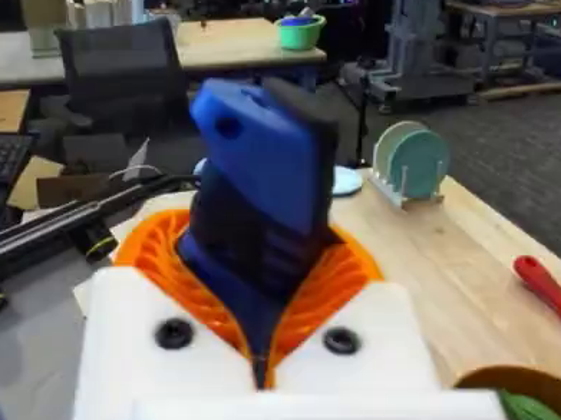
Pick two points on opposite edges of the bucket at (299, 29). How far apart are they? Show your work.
Actual span ≈ 20.3 cm
Edge pixels: (281, 34), (319, 32)
Span in the image = √((319 − 281)² + (34 − 32)²) = 38 px
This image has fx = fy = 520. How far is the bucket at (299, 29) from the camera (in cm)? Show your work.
Depth = focal length × actual span ÷ span in the image = 520 × 20.3 ÷ 38 = 277.8 cm
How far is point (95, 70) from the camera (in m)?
2.163
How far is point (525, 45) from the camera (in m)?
4.694
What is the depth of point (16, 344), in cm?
26.3
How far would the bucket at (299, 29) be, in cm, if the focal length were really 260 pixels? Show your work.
Depth = focal length × actual span ÷ span in the image = 260 × 20.3 ÷ 38 = 138.9 cm
